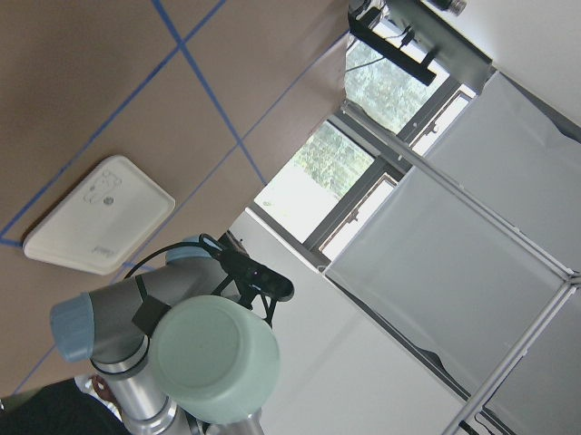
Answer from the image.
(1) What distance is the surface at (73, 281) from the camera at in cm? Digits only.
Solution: 85.9
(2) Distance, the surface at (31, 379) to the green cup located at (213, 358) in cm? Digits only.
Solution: 86.2
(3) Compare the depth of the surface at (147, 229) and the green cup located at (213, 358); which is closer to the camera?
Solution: green cup located at (213, 358)
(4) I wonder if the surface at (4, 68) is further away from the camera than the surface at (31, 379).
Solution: no
